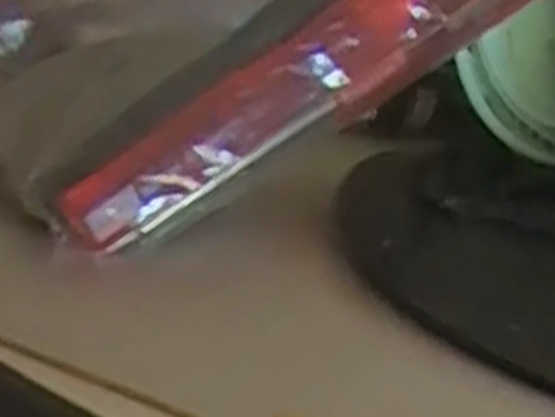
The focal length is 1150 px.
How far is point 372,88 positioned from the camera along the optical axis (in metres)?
0.141

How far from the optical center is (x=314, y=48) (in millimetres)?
133

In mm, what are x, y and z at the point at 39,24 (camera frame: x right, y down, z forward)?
(-36, -28, 179)

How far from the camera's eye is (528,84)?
0.178 meters

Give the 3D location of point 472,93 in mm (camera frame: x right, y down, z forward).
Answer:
(29, -17, 172)

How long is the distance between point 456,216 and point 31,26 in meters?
0.074

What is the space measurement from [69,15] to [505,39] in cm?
6.7

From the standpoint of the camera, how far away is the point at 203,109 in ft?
0.428

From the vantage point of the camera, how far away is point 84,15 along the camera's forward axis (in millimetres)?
182

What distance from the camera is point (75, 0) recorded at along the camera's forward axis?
180 millimetres

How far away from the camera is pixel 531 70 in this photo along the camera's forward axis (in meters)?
0.180

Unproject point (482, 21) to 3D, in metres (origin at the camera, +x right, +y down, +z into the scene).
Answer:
(0.026, -0.024, 0.145)

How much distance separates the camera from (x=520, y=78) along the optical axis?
0.582 feet

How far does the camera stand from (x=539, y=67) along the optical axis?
0.181 m
